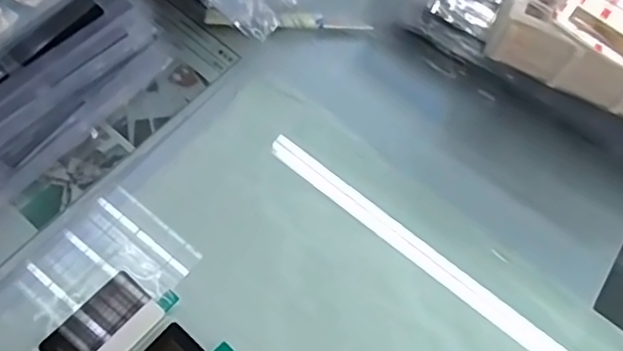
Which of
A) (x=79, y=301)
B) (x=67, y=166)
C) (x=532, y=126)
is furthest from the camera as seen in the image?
(x=532, y=126)

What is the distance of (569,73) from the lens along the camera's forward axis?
13.08 inches

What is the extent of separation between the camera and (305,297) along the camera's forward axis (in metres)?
0.33

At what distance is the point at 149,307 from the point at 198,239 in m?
0.04

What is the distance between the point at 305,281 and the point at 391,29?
181 millimetres

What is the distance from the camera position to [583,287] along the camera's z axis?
1.141ft

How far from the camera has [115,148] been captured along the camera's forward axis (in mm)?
353

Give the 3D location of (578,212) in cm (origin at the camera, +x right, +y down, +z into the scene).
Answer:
(16.2, 2.2, 37.2)

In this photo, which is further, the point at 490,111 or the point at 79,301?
the point at 490,111

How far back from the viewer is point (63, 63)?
0.32m

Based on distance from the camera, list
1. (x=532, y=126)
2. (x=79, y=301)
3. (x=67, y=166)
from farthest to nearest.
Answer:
(x=532, y=126) → (x=67, y=166) → (x=79, y=301)

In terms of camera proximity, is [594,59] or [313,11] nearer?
[594,59]

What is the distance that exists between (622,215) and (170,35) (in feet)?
0.98

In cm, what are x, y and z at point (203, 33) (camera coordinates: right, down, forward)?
(-7.2, -9.4, 39.5)

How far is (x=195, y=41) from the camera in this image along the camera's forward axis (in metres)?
0.39

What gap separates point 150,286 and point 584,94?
0.26 m

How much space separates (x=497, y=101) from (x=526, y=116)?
0.02 metres

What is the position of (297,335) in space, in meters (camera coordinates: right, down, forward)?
(-0.007, 0.083, 0.316)

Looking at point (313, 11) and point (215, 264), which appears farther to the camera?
point (313, 11)

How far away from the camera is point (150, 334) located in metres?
0.31

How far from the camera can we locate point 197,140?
35.9 cm

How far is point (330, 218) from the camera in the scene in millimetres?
345
